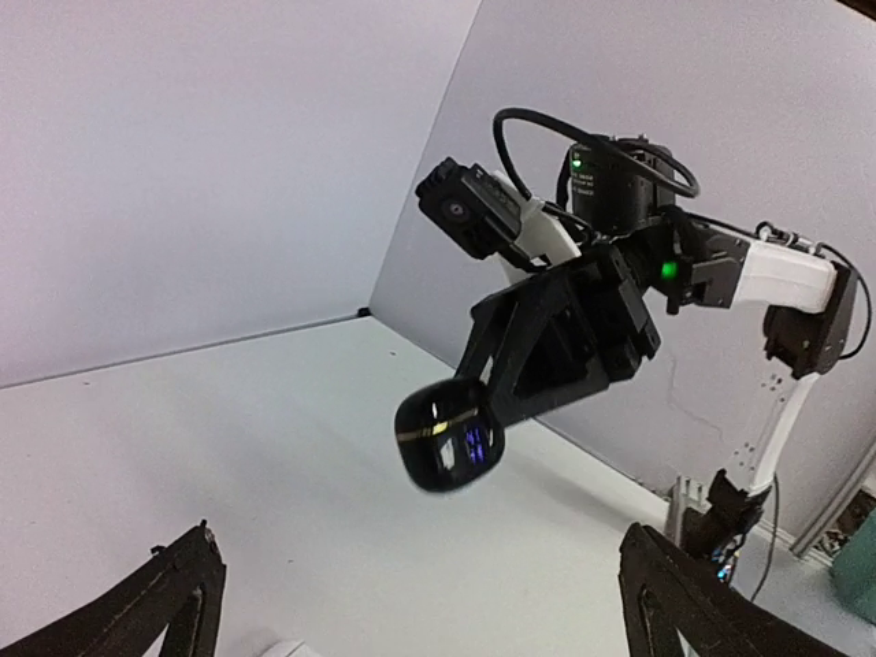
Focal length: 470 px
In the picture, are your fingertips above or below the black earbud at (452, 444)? below
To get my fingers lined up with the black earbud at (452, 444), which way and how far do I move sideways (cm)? right 1.1 centimetres
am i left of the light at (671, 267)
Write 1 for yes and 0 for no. 1
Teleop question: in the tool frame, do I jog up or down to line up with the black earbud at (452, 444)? down
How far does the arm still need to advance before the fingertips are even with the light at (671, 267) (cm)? approximately 21.5 centimetres
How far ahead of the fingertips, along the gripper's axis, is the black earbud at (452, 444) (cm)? approximately 7.7 centimetres
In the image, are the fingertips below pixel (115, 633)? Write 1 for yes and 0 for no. 0
